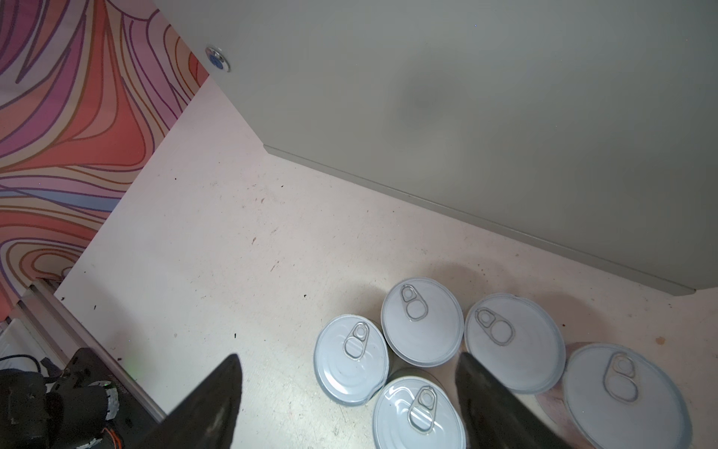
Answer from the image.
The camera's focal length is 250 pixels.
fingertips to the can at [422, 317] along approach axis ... 113 mm
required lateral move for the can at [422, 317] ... Right
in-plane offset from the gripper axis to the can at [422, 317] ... 77 mm to the right, 93 mm down
